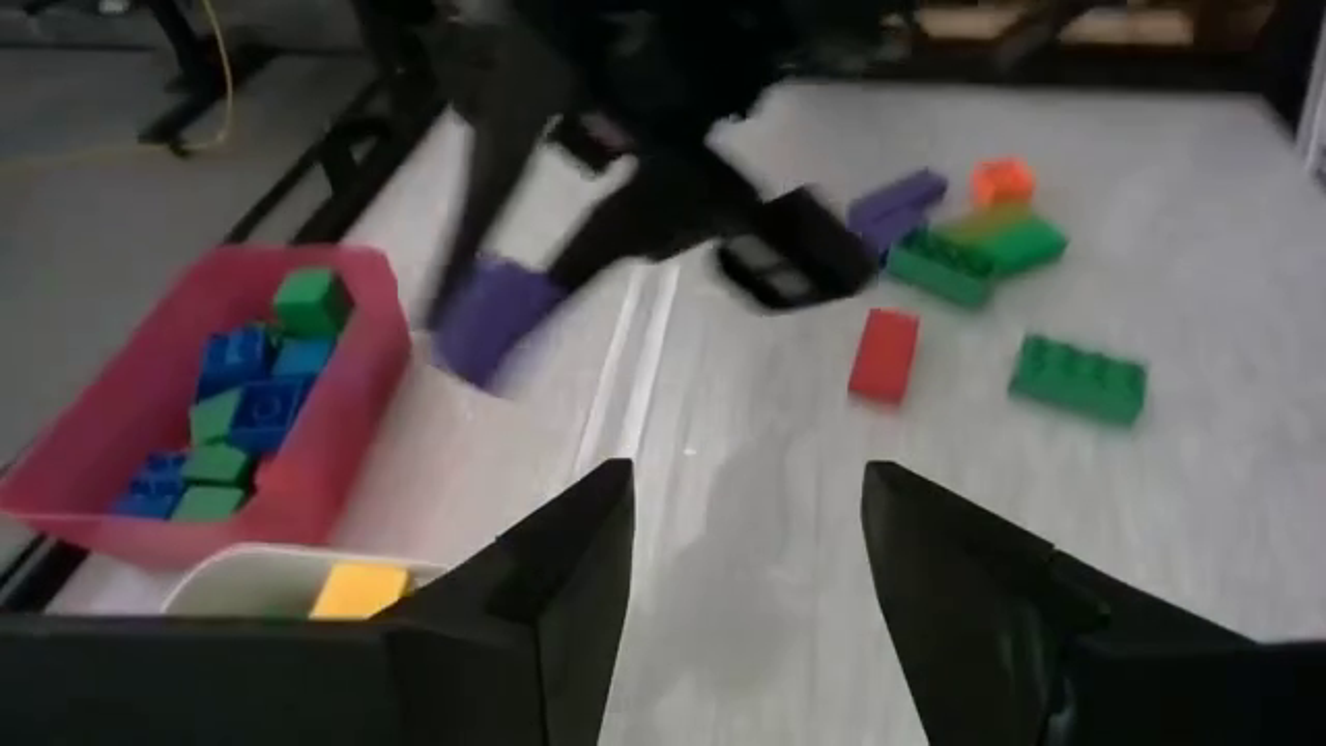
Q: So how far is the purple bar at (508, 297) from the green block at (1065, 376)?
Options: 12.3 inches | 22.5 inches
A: 12.3 inches
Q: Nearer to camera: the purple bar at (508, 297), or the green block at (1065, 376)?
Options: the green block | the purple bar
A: the purple bar
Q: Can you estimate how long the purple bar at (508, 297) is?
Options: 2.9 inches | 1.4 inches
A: 1.4 inches
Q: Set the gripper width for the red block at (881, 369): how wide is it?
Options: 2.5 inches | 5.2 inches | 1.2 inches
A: 1.2 inches
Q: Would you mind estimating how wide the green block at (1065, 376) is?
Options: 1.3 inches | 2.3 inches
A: 1.3 inches
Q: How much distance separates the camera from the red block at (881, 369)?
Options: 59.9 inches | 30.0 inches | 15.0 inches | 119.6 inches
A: 15.0 inches
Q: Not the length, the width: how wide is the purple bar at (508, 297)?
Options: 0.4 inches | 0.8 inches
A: 0.8 inches
